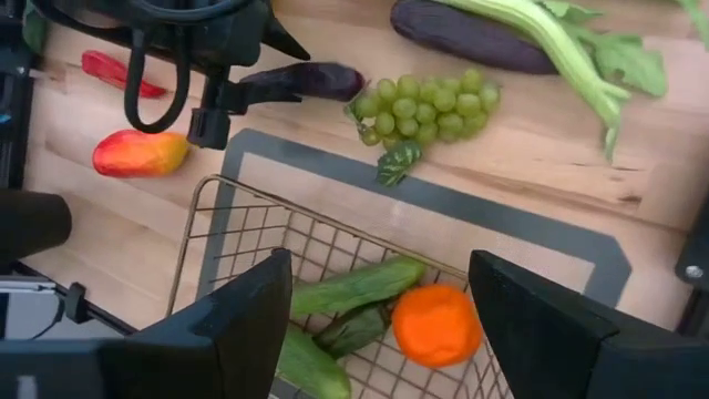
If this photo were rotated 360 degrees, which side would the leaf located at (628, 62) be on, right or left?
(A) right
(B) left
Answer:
A
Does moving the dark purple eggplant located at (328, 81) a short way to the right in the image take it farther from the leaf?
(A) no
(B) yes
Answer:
A
